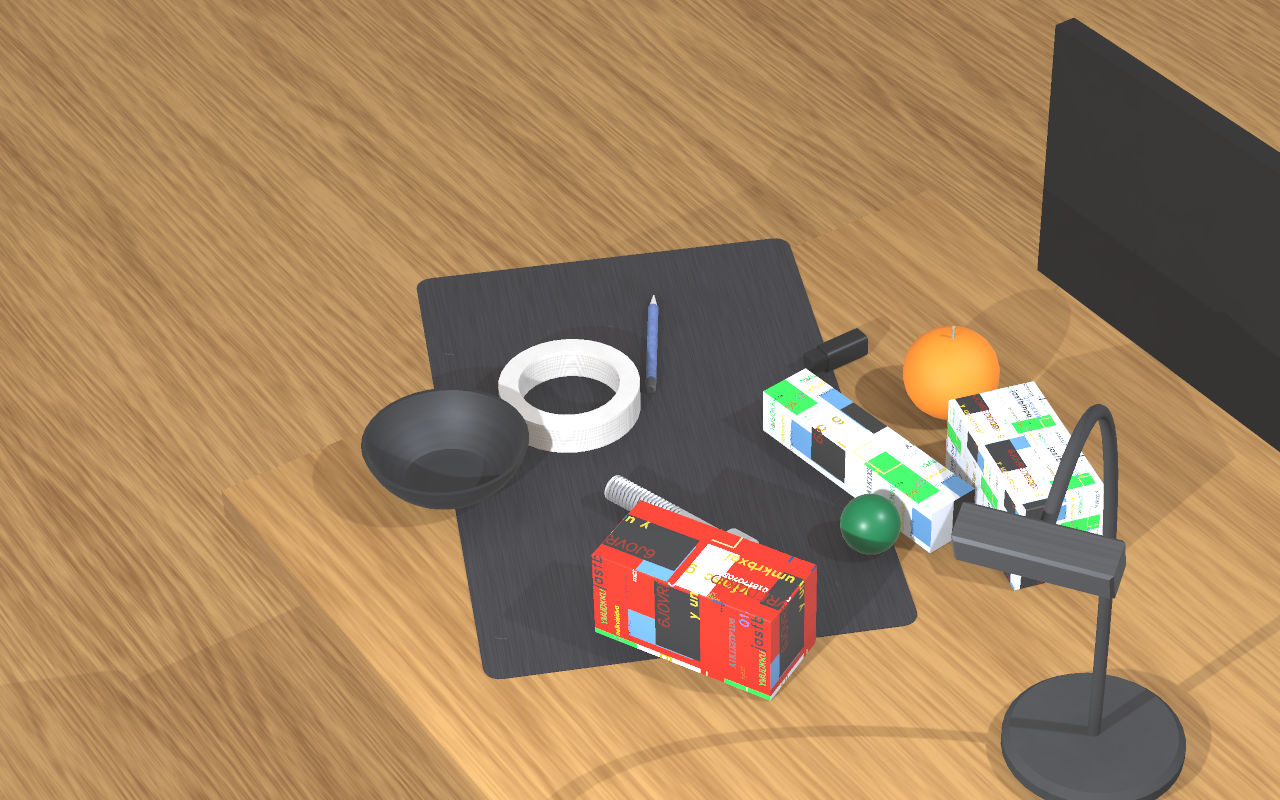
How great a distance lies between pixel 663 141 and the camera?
163.00 inches

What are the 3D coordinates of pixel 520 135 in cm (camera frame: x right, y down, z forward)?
(-16.9, -37.3, 416.1)

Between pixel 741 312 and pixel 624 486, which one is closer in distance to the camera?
pixel 624 486

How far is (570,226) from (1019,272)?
1.704 meters

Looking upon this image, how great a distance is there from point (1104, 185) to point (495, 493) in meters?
0.632

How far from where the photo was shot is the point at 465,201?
403.9cm

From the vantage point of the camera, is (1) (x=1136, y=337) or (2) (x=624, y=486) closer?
(2) (x=624, y=486)

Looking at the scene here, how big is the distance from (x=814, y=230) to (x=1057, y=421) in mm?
1908

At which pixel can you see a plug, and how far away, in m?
[836, 352], 2.231 m

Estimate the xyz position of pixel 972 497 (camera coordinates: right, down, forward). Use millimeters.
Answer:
(234, 69, 2078)

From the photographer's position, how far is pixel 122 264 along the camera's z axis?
3945 millimetres

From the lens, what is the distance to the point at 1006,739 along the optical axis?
1.915 meters

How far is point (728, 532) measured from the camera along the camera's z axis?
78.42 inches

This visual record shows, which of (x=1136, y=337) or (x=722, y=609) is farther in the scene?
(x=1136, y=337)

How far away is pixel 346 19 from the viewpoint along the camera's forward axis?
441.4 cm

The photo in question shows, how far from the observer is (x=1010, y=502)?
2.016 metres

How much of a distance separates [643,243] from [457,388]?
1796 mm

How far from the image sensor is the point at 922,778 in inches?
75.25
